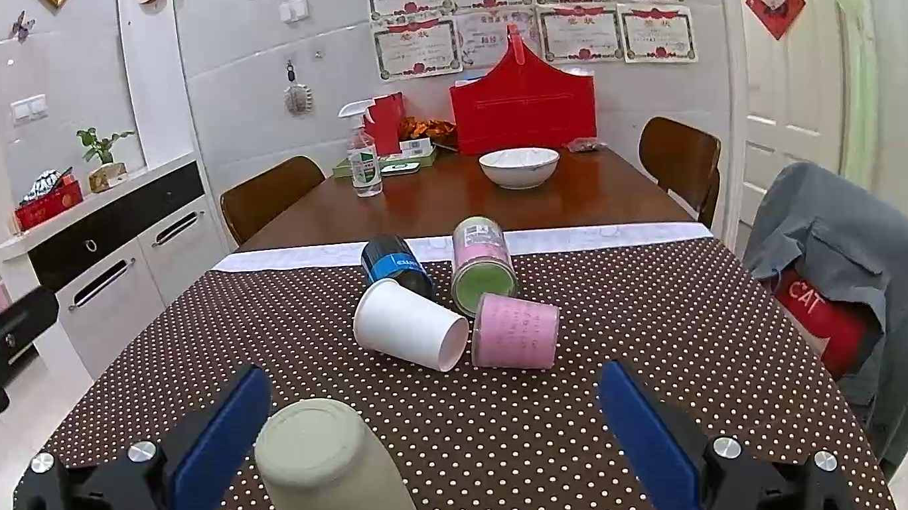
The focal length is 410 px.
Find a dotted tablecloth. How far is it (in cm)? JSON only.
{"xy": [531, 470], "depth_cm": 25.5}
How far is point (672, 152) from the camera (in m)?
0.974
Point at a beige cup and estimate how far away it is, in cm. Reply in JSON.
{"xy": [339, 493], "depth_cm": 16.6}
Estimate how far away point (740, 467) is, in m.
0.055
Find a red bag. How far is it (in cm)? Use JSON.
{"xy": [522, 109], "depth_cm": 111.0}
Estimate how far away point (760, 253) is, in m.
0.585
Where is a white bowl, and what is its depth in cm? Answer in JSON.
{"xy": [518, 166], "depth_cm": 78.0}
